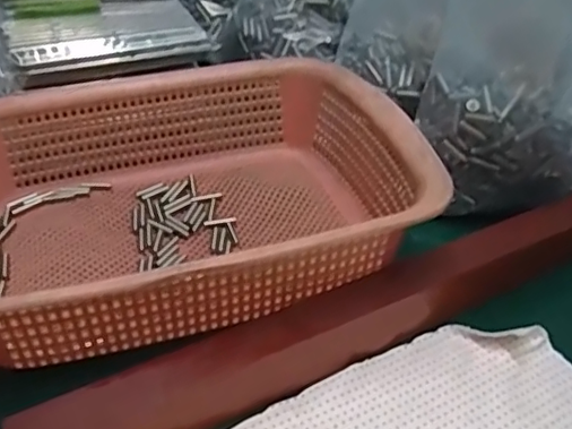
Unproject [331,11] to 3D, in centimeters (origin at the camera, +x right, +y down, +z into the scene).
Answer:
(4.0, -17.7, 56.3)

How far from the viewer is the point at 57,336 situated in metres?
0.32

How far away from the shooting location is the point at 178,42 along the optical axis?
1.567 ft

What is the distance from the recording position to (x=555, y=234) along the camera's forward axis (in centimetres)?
40.2

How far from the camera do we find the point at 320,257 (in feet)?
1.11

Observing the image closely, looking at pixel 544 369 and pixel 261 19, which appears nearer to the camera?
pixel 544 369

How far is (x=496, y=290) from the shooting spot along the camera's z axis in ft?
1.37

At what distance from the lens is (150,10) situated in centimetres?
50.9

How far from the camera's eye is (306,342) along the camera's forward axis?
31.9 centimetres

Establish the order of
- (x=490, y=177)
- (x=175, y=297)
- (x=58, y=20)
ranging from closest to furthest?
(x=175, y=297) < (x=490, y=177) < (x=58, y=20)

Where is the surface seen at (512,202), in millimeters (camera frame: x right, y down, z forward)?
(157, -8, 450)

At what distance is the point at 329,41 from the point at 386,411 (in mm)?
346

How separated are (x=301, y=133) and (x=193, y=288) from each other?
21.5cm

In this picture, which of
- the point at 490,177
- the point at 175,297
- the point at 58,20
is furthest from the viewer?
the point at 58,20

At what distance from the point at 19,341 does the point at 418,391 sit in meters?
0.21

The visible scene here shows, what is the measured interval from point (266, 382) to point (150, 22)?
0.31 meters

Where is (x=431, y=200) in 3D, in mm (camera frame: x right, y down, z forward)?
(75, -7, 336)

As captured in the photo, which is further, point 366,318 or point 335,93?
point 335,93

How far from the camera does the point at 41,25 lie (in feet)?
1.57

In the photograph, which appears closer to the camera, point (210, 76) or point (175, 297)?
point (175, 297)

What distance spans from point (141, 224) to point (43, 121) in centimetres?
10.2

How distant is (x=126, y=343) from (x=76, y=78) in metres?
0.22

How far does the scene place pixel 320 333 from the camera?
0.32 meters
